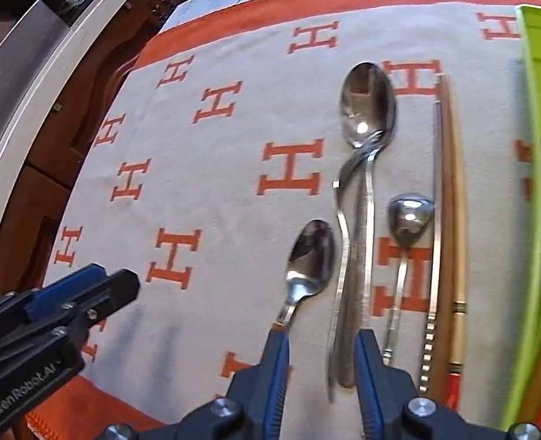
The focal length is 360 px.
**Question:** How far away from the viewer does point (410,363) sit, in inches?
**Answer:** 6.2 inches

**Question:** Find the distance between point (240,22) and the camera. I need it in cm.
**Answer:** 37.5 centimeters

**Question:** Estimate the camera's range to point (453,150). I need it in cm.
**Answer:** 19.1 centimeters

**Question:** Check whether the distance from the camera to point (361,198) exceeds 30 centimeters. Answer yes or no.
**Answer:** No

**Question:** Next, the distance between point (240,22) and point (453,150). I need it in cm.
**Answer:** 30.6 centimeters

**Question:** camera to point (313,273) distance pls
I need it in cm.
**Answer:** 20.0 centimeters

